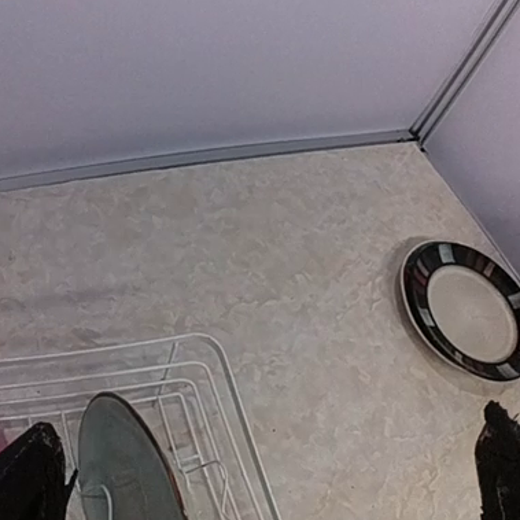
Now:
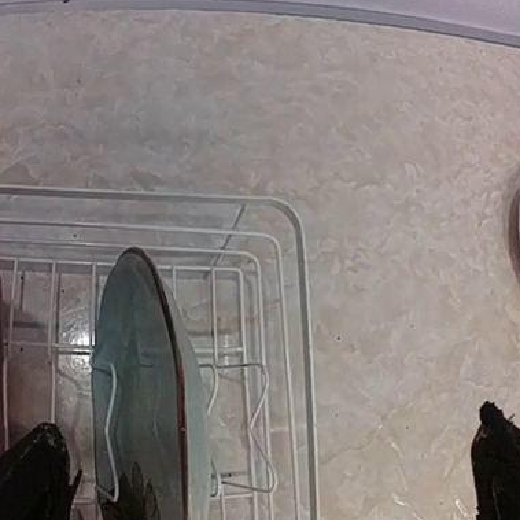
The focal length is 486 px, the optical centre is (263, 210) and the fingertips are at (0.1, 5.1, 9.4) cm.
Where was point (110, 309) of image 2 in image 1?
[90, 445]
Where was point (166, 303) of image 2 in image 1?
[146, 427]
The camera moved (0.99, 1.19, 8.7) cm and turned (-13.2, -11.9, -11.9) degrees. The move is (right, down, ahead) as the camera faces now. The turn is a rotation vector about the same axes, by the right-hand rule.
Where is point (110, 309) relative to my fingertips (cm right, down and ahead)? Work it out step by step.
Match in image 1: (90, 445)
Lens distortion: too large to triangulate
Depth by eye ≈ 27.0 cm
Right of the camera ≈ -8.9 cm
Down from the camera ≈ 5.7 cm
From the fingertips = (right, down, depth) - fingertips = (-8.9, 5.7, 27.0) - (0.1, 5.1, 9.4) = (-9.0, 0.6, 17.6) cm
Between the fingers? no
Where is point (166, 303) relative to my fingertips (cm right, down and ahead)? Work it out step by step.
Match in image 1: (146, 427)
Lens distortion: too large to triangulate
Depth by eye ≈ 18.1 cm
Right of the camera ≈ -3.7 cm
Down from the camera ≈ 3.6 cm
From the fingertips = (right, down, depth) - fingertips = (-3.7, 3.6, 18.1) - (0.1, 5.1, 9.4) = (-3.8, -1.5, 8.7) cm
Between the fingers? no
